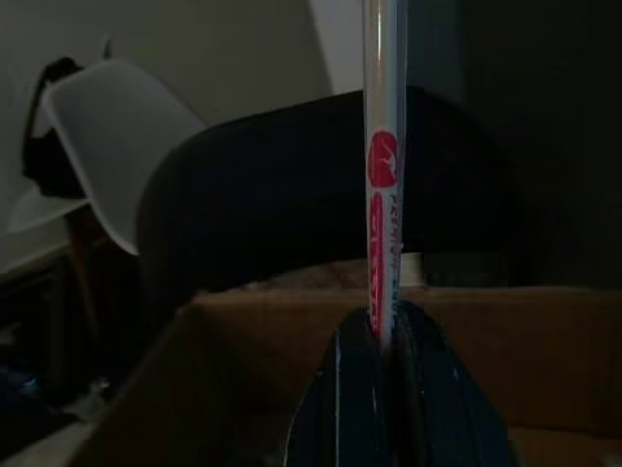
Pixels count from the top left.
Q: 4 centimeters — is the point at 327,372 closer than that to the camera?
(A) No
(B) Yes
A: (A)
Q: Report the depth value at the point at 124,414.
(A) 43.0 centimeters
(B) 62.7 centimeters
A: (A)
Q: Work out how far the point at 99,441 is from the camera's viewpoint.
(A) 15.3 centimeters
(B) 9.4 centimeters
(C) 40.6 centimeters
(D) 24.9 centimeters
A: (C)
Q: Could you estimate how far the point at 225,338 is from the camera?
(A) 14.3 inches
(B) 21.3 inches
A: (B)
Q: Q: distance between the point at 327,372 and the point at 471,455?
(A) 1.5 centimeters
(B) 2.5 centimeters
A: (B)
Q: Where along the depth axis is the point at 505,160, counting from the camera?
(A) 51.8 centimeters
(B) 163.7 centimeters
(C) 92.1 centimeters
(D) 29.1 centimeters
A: (A)
